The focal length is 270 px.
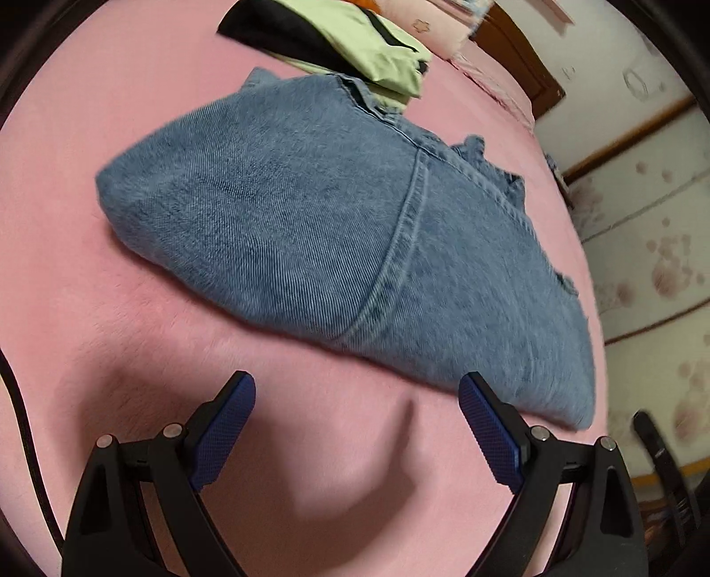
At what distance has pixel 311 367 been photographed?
125 millimetres

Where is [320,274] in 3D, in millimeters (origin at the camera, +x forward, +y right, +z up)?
(120, -15, 12)

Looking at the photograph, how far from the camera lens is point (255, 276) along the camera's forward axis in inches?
4.36

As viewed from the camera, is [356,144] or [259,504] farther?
[356,144]

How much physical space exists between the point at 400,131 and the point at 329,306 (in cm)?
21.8

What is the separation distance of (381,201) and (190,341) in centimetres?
12.9

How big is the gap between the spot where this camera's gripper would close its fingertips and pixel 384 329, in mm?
26

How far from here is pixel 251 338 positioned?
117mm

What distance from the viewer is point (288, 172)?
134 mm

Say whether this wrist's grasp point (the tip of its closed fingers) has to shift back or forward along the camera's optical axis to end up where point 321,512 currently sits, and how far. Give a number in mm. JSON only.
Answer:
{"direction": "back", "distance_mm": 29}

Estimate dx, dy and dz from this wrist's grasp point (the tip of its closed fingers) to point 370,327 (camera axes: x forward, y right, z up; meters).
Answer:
(-0.003, 0.008, 0.023)

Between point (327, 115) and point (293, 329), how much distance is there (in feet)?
0.581

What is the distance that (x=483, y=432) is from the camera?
0.083 m

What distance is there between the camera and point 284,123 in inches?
5.80

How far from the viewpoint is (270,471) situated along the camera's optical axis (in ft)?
0.322

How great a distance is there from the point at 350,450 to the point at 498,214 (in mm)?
274

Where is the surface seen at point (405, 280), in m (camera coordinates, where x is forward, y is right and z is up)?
(0.139, 0.027, 0.011)

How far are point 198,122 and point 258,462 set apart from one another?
0.568 ft

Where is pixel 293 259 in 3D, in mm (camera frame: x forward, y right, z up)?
(117, -26, 18)

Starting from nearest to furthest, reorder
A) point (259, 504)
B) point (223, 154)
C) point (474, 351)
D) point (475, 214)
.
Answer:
1. point (259, 504)
2. point (223, 154)
3. point (474, 351)
4. point (475, 214)

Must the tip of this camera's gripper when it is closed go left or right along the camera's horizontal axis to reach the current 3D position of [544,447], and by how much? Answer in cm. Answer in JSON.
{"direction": "right", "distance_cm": 5.6}

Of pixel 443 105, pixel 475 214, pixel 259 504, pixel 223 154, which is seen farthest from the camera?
pixel 443 105

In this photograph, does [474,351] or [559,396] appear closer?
[474,351]

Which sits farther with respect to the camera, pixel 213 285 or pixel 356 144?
pixel 356 144

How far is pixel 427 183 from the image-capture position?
7.73 inches

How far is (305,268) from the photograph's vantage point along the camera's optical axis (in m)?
0.118

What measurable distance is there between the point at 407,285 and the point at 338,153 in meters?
0.104
